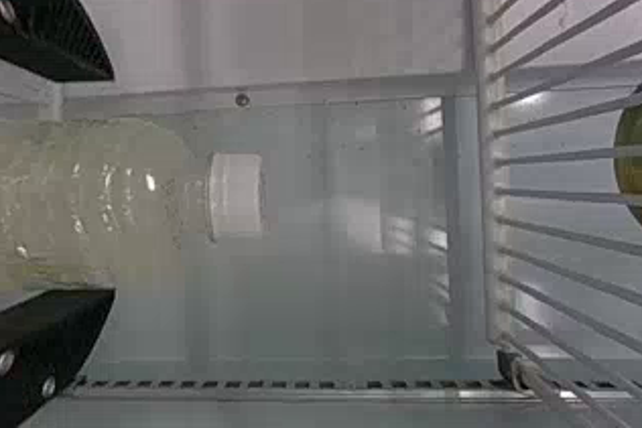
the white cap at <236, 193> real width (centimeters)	1.7
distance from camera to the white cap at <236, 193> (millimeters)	145
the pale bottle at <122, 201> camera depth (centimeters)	14.2
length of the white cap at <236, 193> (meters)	0.027
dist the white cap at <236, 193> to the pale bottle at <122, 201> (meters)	0.037
